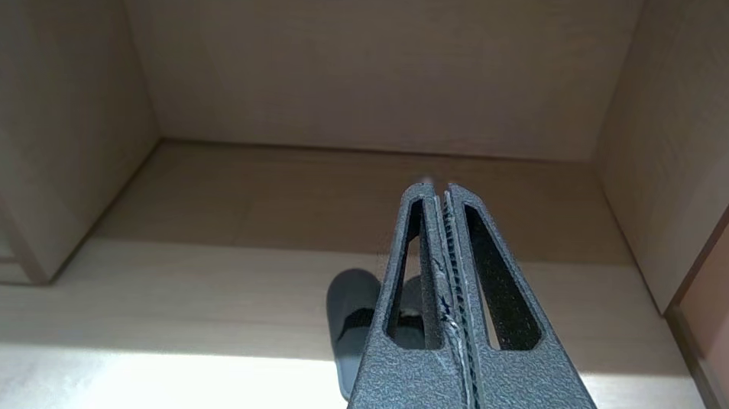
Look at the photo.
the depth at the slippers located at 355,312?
Around 33.0in.
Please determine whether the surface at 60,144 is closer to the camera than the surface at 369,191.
Yep.
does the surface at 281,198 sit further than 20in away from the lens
Yep.
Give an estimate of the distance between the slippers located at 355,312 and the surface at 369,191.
Around 16.1in.
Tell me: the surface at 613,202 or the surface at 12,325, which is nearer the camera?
The surface at 12,325.
